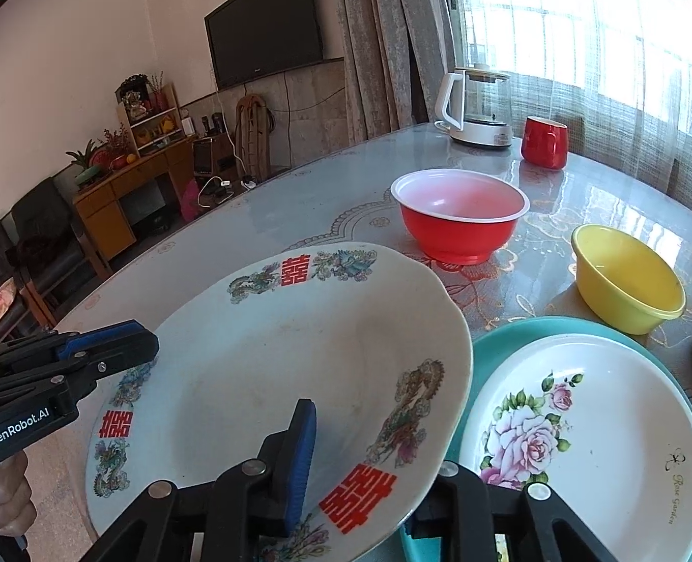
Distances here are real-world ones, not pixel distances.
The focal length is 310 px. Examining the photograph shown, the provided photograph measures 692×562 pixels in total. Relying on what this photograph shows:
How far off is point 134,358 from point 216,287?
7.4 centimetres

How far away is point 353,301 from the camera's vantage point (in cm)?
15.8

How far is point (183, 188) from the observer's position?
234.6 cm

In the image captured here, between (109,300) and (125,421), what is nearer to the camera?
(125,421)

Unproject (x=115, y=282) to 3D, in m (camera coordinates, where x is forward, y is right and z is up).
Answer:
(0.317, -0.290, 0.010)

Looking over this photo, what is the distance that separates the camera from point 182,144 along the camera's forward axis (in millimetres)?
2179

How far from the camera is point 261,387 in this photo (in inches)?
5.94

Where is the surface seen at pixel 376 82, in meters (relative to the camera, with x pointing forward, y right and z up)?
(1.033, 0.112, 0.778)

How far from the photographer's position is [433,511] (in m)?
0.059

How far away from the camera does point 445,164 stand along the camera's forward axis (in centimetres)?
46.4

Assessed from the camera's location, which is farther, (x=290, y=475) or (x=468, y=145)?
(x=468, y=145)

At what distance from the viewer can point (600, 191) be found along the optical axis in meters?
0.385

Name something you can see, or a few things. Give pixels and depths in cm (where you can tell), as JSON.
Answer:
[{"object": "white rose plate", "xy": [589, 442], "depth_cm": 10.7}, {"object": "red mug", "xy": [544, 142], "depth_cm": 42.5}, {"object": "kettle", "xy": [478, 106], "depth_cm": 52.1}, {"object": "red bowl", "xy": [460, 219], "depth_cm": 19.9}, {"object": "teal plate", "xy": [576, 326], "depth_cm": 16.3}, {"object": "yellow bowl", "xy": [625, 279]}]

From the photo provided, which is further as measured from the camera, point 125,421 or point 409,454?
point 125,421

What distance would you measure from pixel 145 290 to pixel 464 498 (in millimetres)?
335

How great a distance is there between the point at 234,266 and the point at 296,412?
0.215m

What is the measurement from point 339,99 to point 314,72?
0.725 ft

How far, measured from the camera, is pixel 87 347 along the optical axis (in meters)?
0.114
